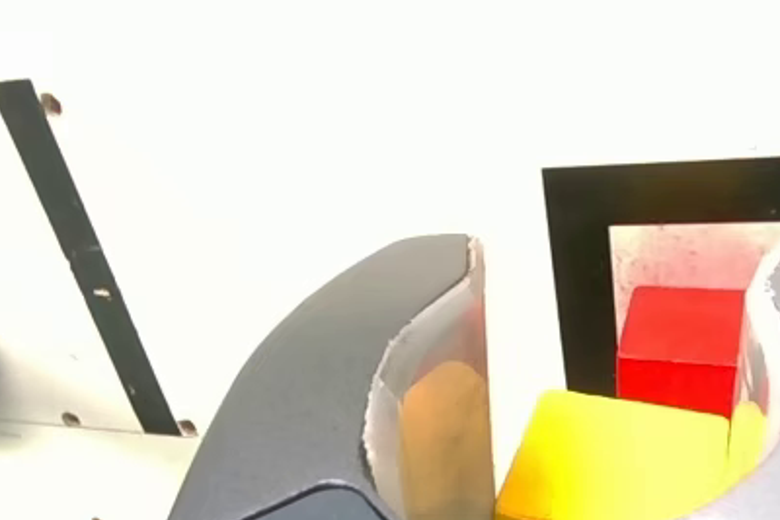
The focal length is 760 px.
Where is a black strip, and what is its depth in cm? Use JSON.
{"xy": [18, 106], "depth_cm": 25.9}
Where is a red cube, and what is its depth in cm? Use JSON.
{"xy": [677, 355], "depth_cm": 19.4}
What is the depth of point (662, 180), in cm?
20.9
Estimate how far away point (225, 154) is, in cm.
24.5
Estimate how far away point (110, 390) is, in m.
0.318
